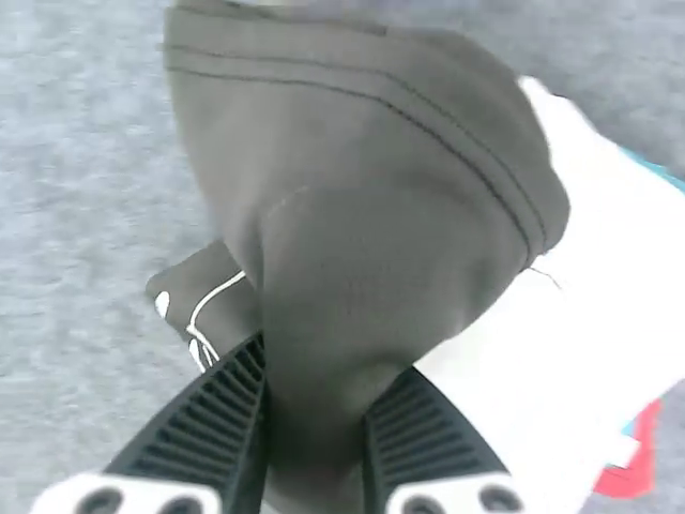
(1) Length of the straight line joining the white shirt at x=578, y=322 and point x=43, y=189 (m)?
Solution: ~0.280 m.
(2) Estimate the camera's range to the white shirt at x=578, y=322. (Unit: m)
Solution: ~0.198 m.
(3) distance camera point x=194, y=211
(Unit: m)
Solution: ~0.270 m.
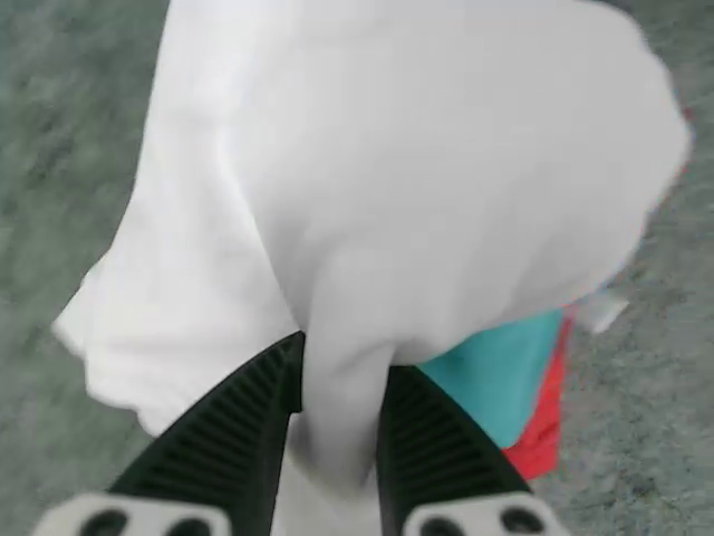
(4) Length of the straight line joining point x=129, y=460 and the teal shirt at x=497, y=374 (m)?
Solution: ~0.177 m.
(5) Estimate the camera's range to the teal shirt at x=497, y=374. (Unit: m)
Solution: ~0.175 m.
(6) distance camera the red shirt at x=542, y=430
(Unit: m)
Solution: ~0.206 m.
